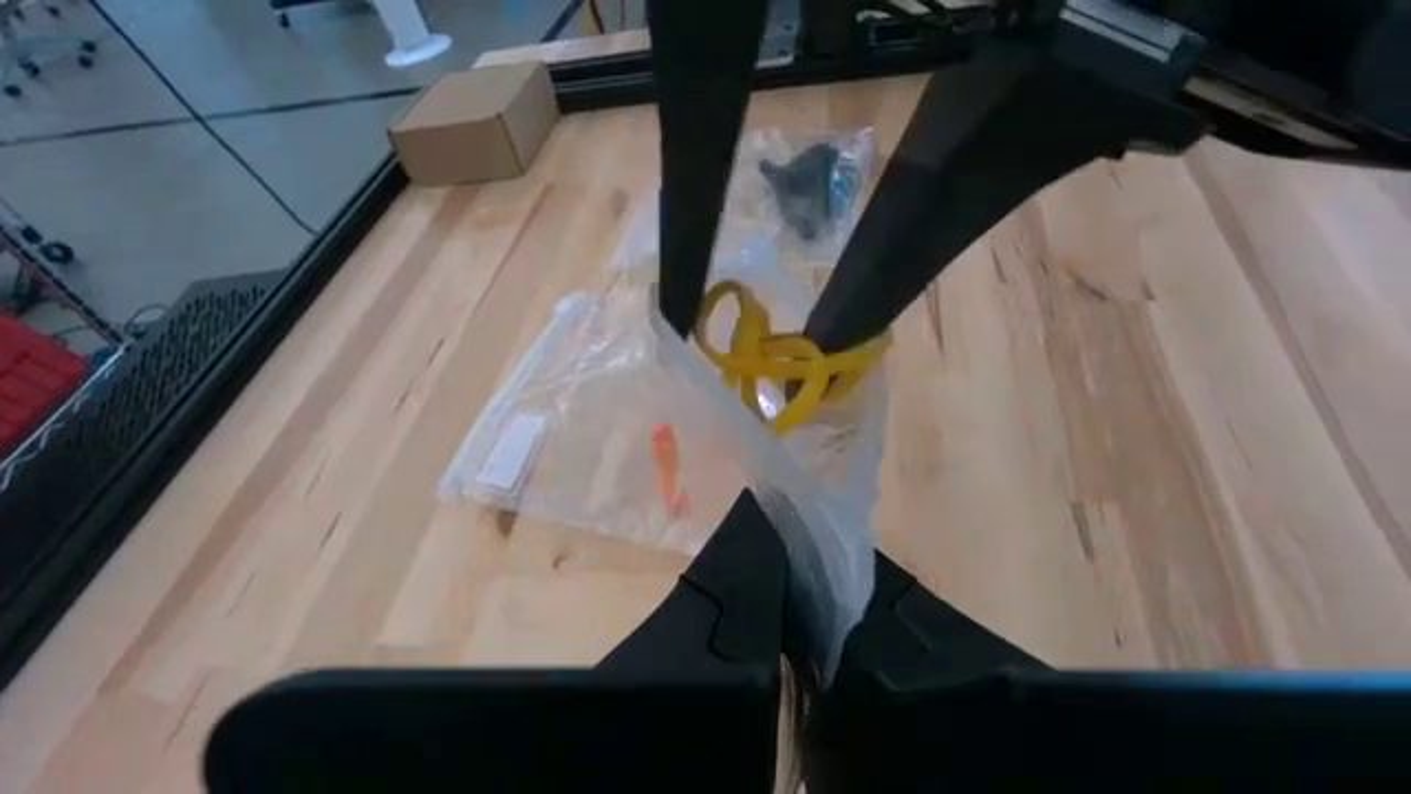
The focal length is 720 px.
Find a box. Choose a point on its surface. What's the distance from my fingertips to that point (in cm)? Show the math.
Where the fingertips would meet: at (777, 528), depth ≈ 11.0 cm
Box: at (468, 135), depth ≈ 56.2 cm
Forward = object depth - fingertip depth = 56.2 - 11.0 = 45.2 cm
Right of the fingertips ≈ -20.2 cm
Down from the fingertips ≈ -23.1 cm
Total distance = sqrt(forward^2 + right^2 + down^2) = sqrt(45.2^2 + (-20.2)^2 + (-23.1)^2) = 54.6 cm
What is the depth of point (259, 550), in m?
0.36
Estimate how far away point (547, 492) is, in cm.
34.8
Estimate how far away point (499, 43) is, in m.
2.91
